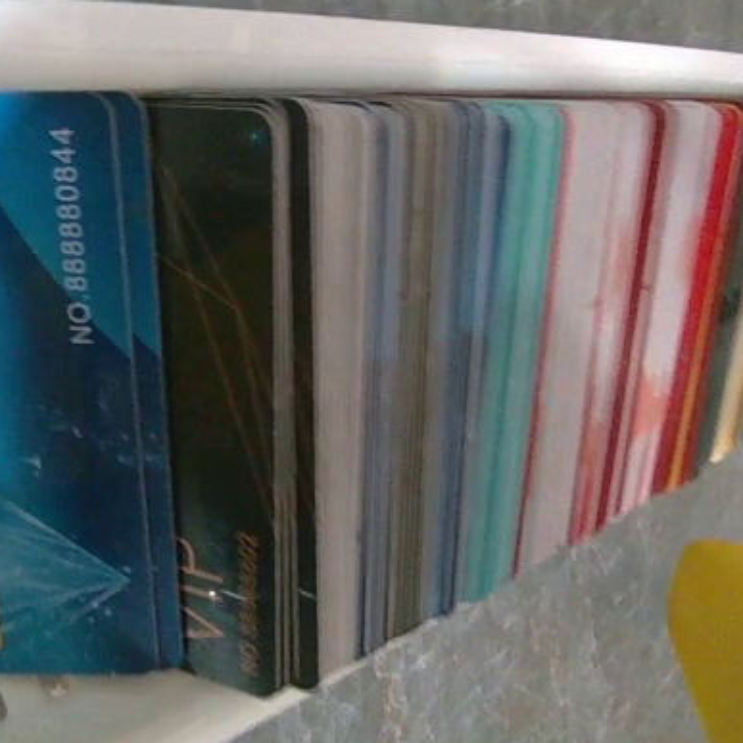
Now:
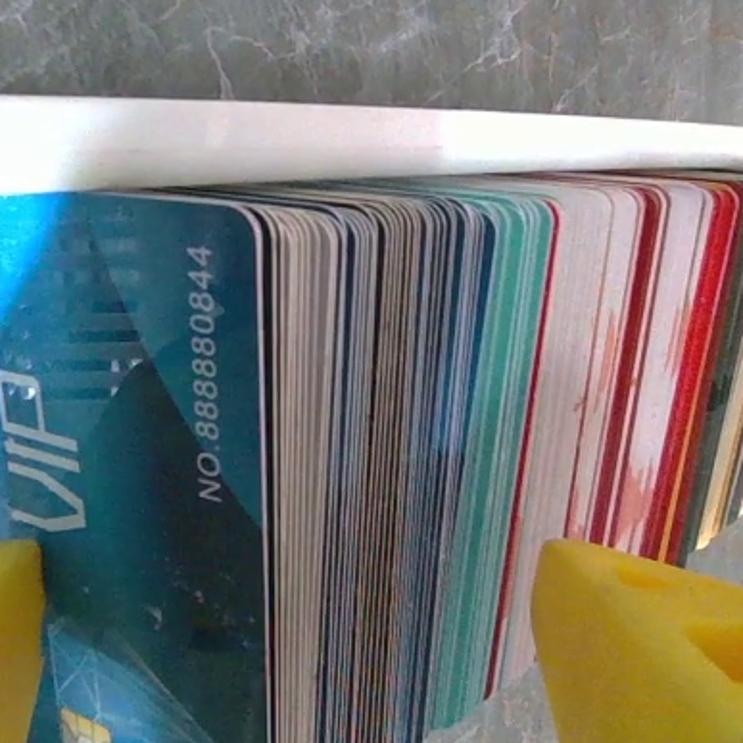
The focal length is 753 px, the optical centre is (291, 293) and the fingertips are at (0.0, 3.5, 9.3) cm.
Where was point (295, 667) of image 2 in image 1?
[340, 525]
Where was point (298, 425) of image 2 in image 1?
[336, 296]
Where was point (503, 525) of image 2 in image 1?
[526, 411]
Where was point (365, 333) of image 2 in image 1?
[398, 216]
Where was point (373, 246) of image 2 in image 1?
[404, 138]
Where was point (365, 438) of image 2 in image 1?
[399, 314]
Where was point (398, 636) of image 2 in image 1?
[430, 504]
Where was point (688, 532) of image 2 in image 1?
[702, 443]
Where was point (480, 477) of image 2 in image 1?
[503, 362]
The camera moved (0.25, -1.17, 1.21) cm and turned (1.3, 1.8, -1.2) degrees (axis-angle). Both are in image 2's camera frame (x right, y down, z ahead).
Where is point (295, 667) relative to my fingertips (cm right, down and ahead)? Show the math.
In image 1: (340, 525)
Lens distortion: small
Without the rotation = (340, 525) rotated by (-1.3, -1.8, 1.2) degrees = (311, 544)
Disparity in y = 544 - 667 = -123 px
Pixels from centre = 544 - 293 = 251 px
Depth = (focal length * move down - pixels from centre * move ahead) / disparity = (753 * (-1.17) - 251 * 1.21) / (-123) = (-881.01 - 303.71) / (-123) = -1184.72 / (-123) = 9.6 cm
Right of the camera = (x - centre x) * depth / focal length = (295 - 291) * 9.6 / 753 = 0.1 cm
Down from the camera = (y - centre y) * depth / focal length = (667 - 293) * 9.6 / 753 = 4.8 cm
From the fingertips = (right, down, depth) - fingertips = (0.1, 4.8, 9.6) - (0.0, 3.5, 9.3) = (0.1, 1.3, 0.3) cm
Between the fingers? maybe
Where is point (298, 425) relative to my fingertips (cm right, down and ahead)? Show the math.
In image 1: (336, 296)
Lens distortion: small
Without the rotation = (336, 296) rotated by (-1.3, -1.8, 1.2) degrees = (312, 314)
Disparity in y = 314 - 425 = -111 px
Pixels from centre = 314 - 293 = 21 px
Depth = (focal length * move down - pixels from centre * move ahead) / disparity = (753 * (-1.17) - 21 * 1.21) / (-111) = (-881.01 - 25.41) / (-111) = -906.42 / (-111) = 8.2 cm
Right of the camera = (x - centre x) * depth / focal length = (298 - 291) * 8.2 / 753 = 0.1 cm
Down from the camera = (y - centre y) * depth / focal length = (425 - 293) * 8.2 / 753 = 1.4 cm
From the fingertips = (right, down, depth) - fingertips = (0.1, 1.4, 8.2) - (0.0, 3.5, 9.3) = (0.1, -2.1, -1.1) cm
Between the fingers? no
